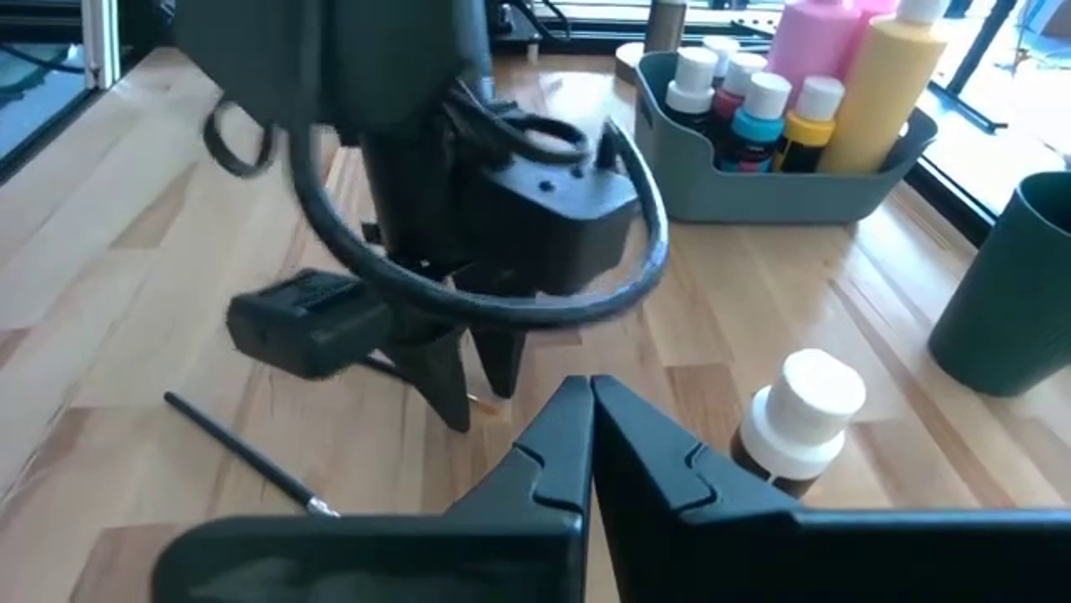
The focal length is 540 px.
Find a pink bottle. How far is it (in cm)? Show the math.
Location: (812, 39)
Opposite edges: (775, 36), (842, 61)
Size in pixels = √((842 − 775)² + (61 − 36)²) = 72 px
Physical size ≈ 4.8 cm
Distance = focal length × physical size / size in pixels = 540 × 4.8 / 72 = 36.0 cm
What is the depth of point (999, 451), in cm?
28.3
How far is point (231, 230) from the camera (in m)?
0.373
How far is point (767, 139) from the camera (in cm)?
37.4
